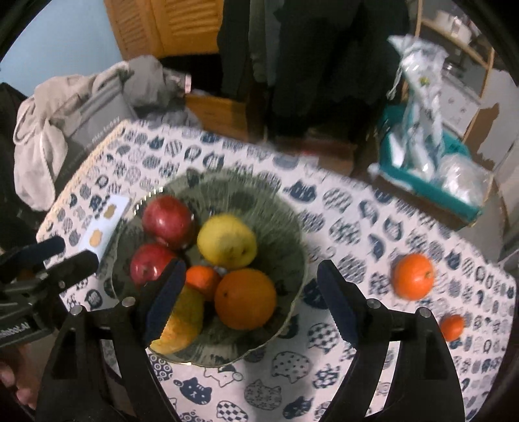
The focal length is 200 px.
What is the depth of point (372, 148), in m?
0.432
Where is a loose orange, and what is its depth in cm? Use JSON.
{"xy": [414, 276], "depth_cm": 16.6}
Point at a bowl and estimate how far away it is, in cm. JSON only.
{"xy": [292, 233], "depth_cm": 22.4}
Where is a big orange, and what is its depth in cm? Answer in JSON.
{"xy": [245, 299], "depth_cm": 16.8}
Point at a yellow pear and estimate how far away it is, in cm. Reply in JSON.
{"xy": [226, 242], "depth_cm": 19.5}
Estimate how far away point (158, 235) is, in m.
0.228
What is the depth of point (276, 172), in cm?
29.8
